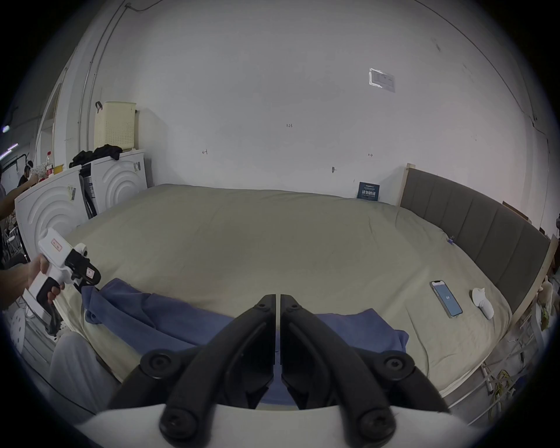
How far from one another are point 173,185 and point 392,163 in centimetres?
173.2

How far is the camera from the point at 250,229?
0.59 metres

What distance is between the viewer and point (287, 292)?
0.34 metres

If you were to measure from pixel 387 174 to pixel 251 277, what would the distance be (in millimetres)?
1239

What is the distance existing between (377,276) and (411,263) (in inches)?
6.82

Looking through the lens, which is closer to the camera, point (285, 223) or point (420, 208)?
point (285, 223)

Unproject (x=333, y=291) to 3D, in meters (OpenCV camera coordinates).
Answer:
(0.123, 0.155, 0.351)

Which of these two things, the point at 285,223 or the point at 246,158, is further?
the point at 246,158

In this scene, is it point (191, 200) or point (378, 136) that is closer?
point (191, 200)

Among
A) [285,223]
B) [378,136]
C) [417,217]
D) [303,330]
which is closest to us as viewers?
[303,330]

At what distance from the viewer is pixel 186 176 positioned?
1.22m

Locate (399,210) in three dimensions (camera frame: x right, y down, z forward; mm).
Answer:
(777, -91, 900)

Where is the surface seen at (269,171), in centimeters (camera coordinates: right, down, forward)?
(-7.7, -37.9, 115.7)

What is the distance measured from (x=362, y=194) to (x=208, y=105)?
1358 mm

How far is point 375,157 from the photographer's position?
40.56 inches

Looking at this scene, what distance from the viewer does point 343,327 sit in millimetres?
254

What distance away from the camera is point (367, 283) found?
0.37 metres

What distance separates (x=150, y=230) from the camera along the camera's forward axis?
1.680 ft

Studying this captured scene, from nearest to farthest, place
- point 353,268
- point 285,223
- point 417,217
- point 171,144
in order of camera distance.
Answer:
point 353,268 < point 285,223 < point 417,217 < point 171,144

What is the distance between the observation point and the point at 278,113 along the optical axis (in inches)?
38.35

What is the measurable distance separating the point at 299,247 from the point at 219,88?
1.26 meters

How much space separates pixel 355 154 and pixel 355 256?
879 millimetres

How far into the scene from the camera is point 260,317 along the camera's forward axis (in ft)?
0.25
